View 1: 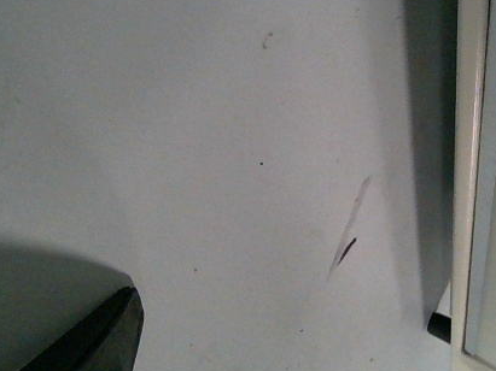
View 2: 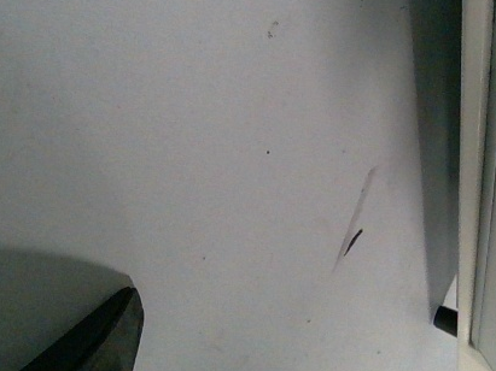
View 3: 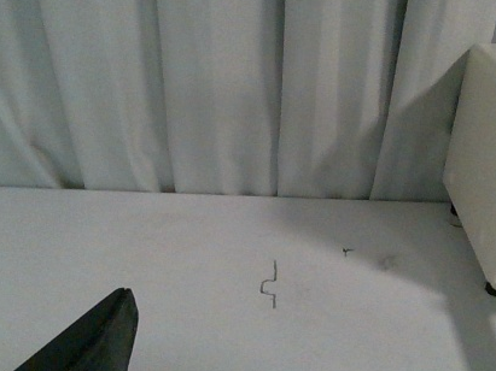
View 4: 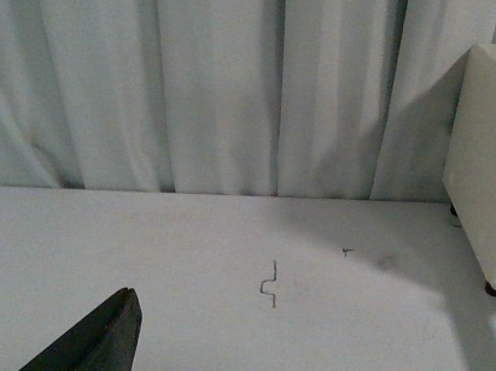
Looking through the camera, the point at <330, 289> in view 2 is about 18.2 cm away.
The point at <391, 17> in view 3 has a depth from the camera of 48.4 cm.
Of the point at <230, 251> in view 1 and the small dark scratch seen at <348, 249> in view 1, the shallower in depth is the point at <230, 251> in view 1.
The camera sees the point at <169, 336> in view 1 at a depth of 11.3 cm.
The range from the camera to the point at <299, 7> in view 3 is 47.7 cm.
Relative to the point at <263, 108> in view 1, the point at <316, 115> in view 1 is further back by 2.0 cm.
